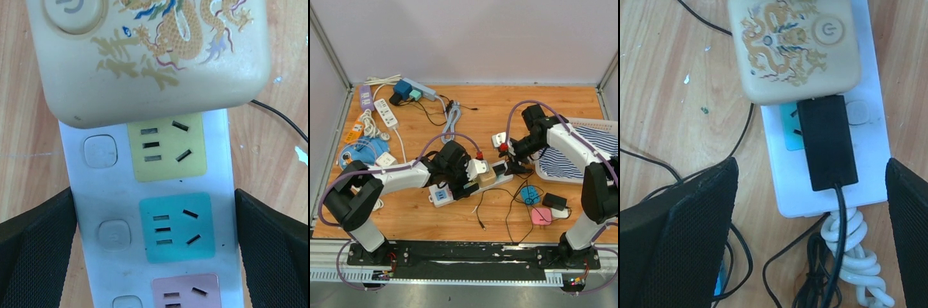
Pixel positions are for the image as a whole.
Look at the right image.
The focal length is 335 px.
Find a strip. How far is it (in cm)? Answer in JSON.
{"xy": [871, 159], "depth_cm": 21.1}
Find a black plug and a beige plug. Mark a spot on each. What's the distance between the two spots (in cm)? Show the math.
Black plug: at (828, 142), depth: about 17.8 cm
Beige plug: at (793, 37), depth: about 15.3 cm
Difference across the image: about 5.2 cm
Depth difference = 17.8 - 15.3 = 2.5 cm
Distance = sqrt(difference across the image^2 + depth difference^2) = sqrt(5.2^2 + 2.5^2) = 5.8 cm
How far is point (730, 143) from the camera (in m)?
0.242
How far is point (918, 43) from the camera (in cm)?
24.9
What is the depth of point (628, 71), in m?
0.235
